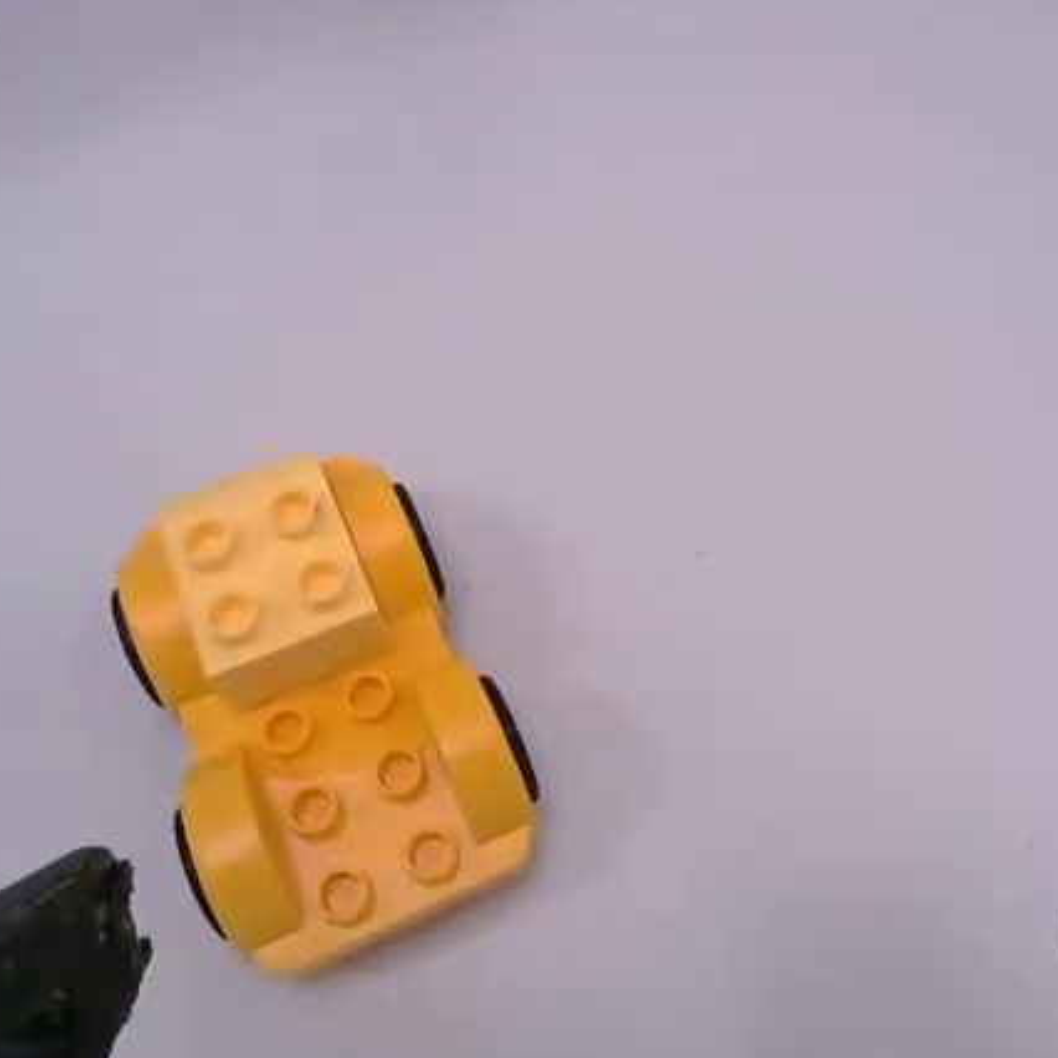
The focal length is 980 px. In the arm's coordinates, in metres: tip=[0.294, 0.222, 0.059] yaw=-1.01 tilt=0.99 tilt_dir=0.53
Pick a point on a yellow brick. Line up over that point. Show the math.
Yellow brick: pixel (274, 587)
Going straight down, the gripper lands at: (582, 999)
Gap right in the image ≈ -0.056 m
Gap up in the image ≈ 0.063 m
Image right, in the arm's axes = (cos(yaw), sin(yaw)) = (cos(-1.01), sin(-1.01)) = (0.532, -0.847)
Image up, in the arm's axes = (-sin(yaw), cos(yaw)) = (0.847, 0.532)
Move = gap right × image right + gap up × image up = -0.056 × (0.532, -0.847) + 0.063 × (0.847, 0.532) = (0.024, 0.081) m
Goal = tip + move = (0.294, 0.222) + (0.024, 0.081) = (0.318, 0.303) m
Length of the move = √(0.024² + 0.081²) = 0.084 m
Already lined up (within 0.02 m)? 0.084 ≥ 0.02, so no
